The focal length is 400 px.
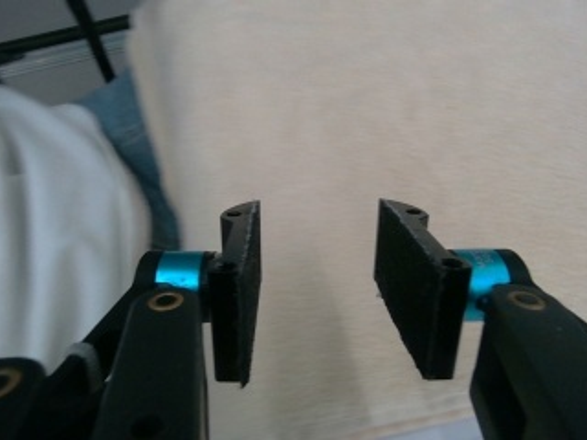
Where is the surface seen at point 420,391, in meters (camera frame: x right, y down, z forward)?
(0.050, 0.067, 0.158)

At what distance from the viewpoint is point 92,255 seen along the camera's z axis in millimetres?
234

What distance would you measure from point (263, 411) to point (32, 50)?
149.6 centimetres

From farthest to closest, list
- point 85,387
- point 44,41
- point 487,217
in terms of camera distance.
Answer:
1. point 44,41
2. point 487,217
3. point 85,387

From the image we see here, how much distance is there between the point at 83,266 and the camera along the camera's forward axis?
227 millimetres

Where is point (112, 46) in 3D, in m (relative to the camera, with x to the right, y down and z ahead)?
(-0.578, -0.554, 1.244)

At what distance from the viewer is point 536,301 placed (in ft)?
0.224

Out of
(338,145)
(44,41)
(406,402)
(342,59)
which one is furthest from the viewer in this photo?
(44,41)

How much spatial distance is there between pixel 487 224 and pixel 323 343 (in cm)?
9.6

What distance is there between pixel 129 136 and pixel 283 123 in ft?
0.546

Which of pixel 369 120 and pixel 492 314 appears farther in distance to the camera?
pixel 369 120

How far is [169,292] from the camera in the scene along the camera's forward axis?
0.070 meters

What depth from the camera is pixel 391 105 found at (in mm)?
231

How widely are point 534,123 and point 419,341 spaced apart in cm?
18.7

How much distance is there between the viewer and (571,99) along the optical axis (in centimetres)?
22.4

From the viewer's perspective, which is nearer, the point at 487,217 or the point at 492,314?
the point at 492,314

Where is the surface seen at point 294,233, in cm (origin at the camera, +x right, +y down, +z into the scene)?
(0.0, 0.7, 19.5)

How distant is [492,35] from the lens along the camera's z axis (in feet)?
0.834

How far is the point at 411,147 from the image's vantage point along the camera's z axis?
216 millimetres

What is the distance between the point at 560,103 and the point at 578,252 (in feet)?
0.299

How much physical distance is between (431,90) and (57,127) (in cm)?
26.0

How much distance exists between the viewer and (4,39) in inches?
50.14

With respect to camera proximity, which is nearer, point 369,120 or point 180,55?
point 369,120
